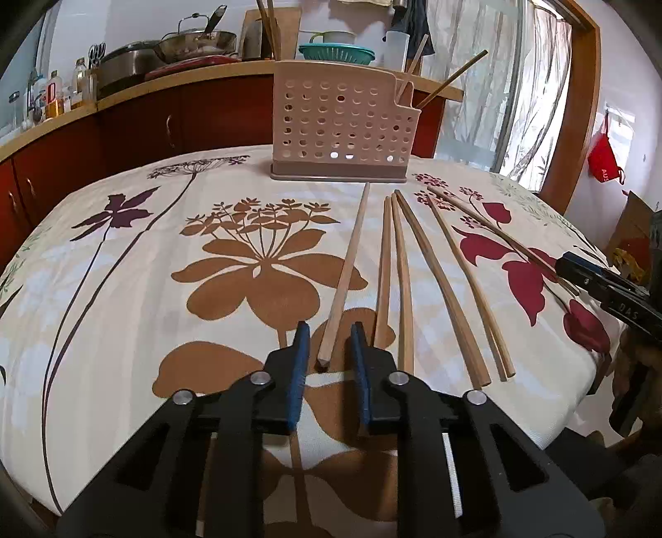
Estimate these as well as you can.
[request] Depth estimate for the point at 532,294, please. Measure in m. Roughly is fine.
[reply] Close to 0.17 m.
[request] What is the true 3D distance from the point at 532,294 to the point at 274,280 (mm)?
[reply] Straight line: 216 mm.
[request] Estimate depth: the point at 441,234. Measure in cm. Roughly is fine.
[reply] About 23 cm.
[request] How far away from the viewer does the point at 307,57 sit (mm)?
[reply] 710 mm.
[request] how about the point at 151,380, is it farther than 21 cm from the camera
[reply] No
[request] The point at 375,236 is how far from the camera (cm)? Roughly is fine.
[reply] The point at 375,236 sits about 21 cm away.
